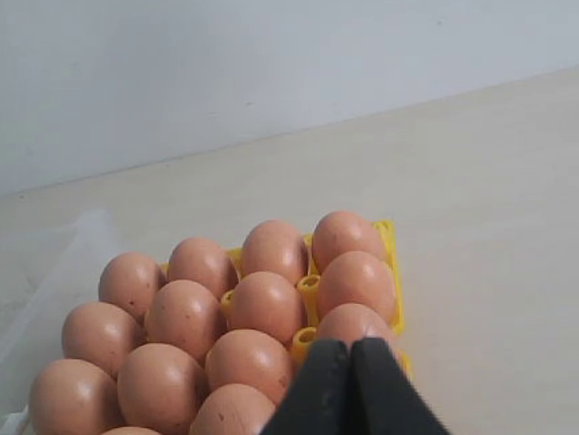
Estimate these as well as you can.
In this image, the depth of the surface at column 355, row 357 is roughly 10.7 cm.
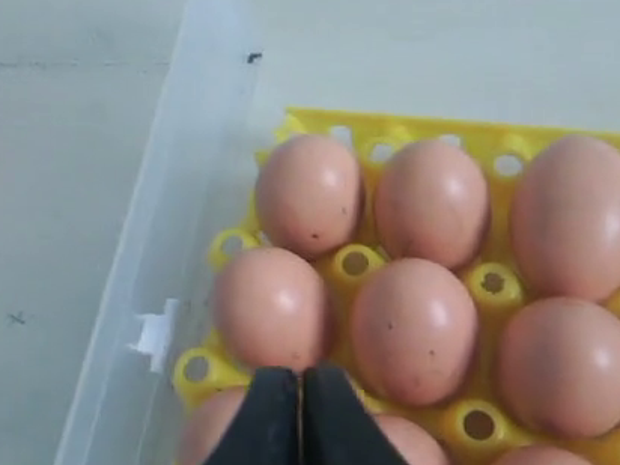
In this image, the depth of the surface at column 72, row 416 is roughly 23.4 cm.
